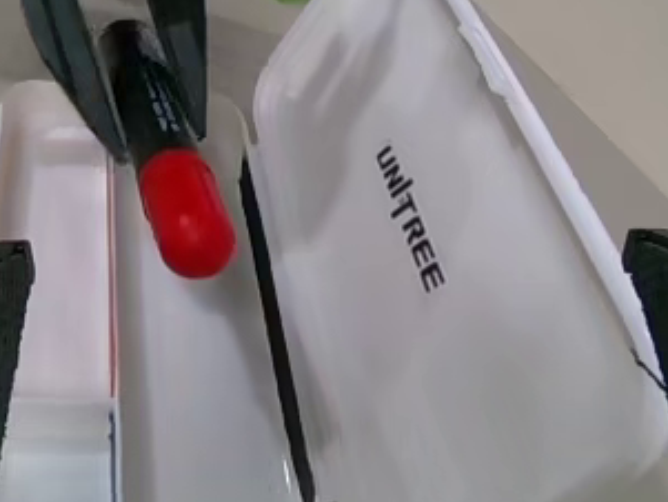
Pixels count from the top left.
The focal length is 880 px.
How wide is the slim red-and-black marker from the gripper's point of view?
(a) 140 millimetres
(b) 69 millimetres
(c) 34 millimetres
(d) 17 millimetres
(d) 17 millimetres

